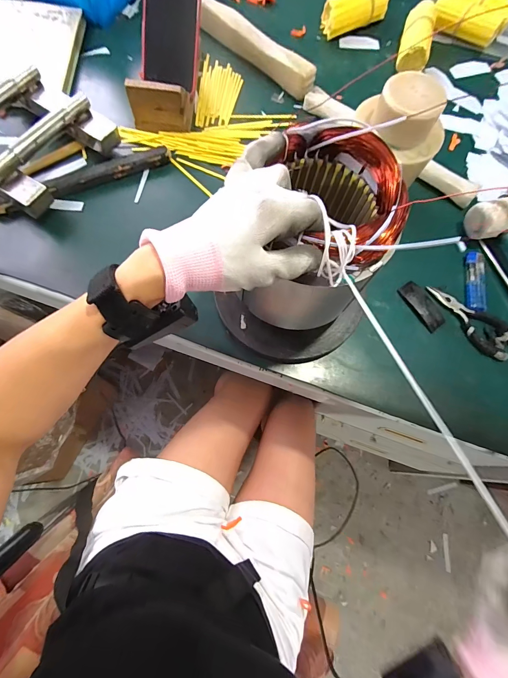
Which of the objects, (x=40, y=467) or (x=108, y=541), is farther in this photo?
(x=40, y=467)

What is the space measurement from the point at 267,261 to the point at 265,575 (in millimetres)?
450

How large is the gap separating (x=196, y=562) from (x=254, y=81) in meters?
0.732

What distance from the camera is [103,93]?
566 mm

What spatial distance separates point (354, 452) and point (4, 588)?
954mm

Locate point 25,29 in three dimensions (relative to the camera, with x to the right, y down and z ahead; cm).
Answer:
(-37.7, -50.0, 54.4)

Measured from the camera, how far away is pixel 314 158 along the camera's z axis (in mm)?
326

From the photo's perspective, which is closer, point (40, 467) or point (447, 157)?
point (447, 157)

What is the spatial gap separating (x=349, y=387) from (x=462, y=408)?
0.446 feet

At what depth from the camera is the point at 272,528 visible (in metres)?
0.480

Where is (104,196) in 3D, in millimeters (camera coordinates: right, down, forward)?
(-218, -200, 464)

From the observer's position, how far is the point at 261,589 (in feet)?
1.382

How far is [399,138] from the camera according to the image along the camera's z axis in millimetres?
427

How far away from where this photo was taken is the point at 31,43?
53.8 centimetres

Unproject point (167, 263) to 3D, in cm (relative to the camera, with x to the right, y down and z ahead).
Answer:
(-5.9, -4.9, 21.4)

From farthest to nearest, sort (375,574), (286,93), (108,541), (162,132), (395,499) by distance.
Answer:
1. (395,499)
2. (375,574)
3. (286,93)
4. (162,132)
5. (108,541)

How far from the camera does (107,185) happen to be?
0.468 m

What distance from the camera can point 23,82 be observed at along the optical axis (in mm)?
460

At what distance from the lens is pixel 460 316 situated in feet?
1.428

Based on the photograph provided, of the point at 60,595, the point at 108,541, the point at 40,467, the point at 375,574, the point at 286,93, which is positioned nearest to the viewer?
the point at 60,595

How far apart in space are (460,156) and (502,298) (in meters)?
0.243

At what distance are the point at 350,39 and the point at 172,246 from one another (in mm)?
630

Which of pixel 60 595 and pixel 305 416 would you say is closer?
pixel 60 595
